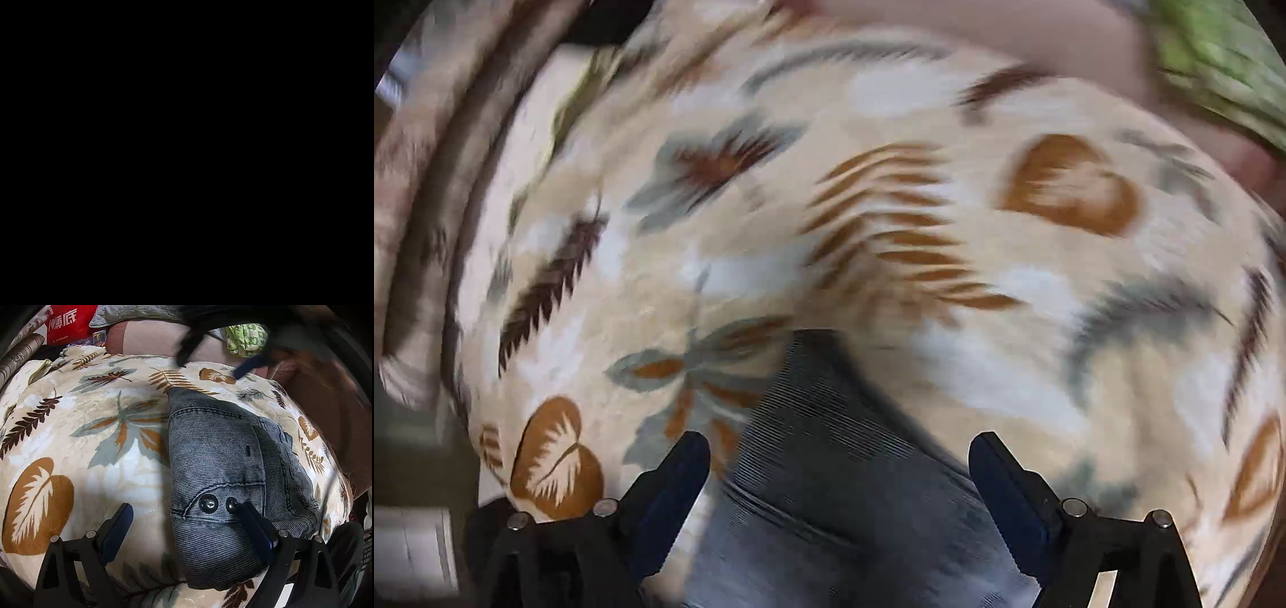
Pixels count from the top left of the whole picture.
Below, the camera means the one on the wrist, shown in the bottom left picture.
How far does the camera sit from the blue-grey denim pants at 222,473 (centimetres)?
11.0 centimetres.
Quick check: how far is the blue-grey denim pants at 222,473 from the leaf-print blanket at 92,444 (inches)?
5.9 inches.
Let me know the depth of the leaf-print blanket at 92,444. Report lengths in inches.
5.7 inches.
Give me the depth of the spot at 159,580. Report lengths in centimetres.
8.9 centimetres.
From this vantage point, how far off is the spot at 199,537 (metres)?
0.089 metres.
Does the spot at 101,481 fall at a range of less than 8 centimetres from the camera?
No.
